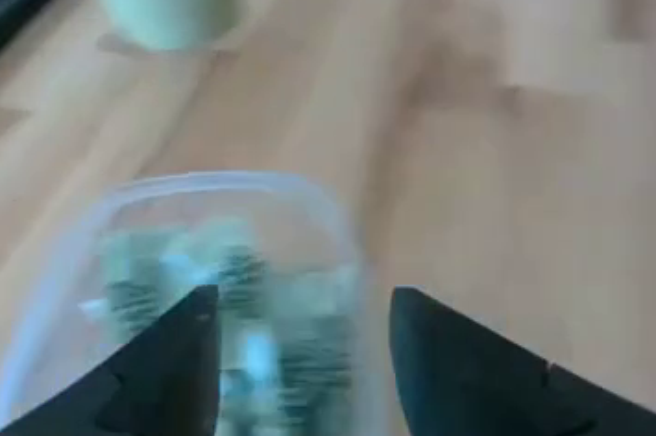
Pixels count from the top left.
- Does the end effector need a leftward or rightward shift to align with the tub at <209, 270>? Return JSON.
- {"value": "left"}
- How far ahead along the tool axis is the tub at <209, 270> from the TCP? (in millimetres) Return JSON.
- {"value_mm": 55}
